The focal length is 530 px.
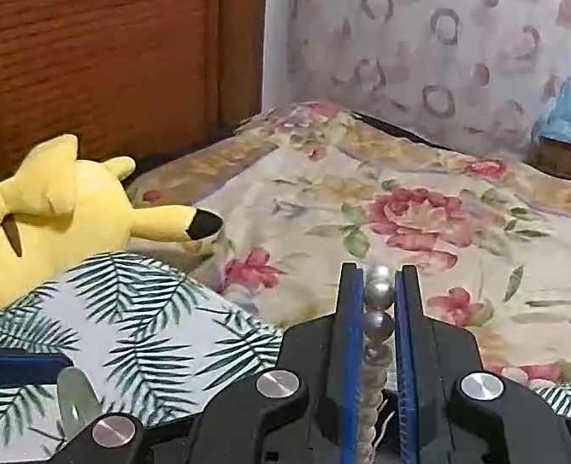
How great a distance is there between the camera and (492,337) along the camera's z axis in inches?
33.22

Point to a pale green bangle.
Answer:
(80, 399)

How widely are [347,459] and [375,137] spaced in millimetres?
1482

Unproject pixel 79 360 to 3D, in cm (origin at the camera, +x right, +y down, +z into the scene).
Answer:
(-19.1, 12.1, 45.2)

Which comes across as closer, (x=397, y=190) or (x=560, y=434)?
(x=560, y=434)

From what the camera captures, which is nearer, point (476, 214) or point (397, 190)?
point (476, 214)

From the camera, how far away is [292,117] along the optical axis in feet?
5.097

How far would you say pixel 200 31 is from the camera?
1360 mm

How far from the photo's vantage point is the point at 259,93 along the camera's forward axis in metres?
2.498

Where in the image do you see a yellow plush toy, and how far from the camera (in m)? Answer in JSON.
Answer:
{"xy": [40, 214], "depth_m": 0.782}

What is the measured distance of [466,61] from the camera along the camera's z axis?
1949mm

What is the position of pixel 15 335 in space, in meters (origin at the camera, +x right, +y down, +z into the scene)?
(-0.269, 0.109, 0.469)

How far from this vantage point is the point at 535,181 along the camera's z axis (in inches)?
50.65

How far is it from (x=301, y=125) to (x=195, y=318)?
1098 millimetres

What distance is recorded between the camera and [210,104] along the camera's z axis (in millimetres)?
1510

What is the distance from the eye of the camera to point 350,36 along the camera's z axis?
86.30 inches

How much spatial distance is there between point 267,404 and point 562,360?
2.806ft

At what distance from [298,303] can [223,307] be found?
410mm

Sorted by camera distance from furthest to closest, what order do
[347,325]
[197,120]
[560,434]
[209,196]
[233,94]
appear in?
[233,94]
[197,120]
[209,196]
[347,325]
[560,434]
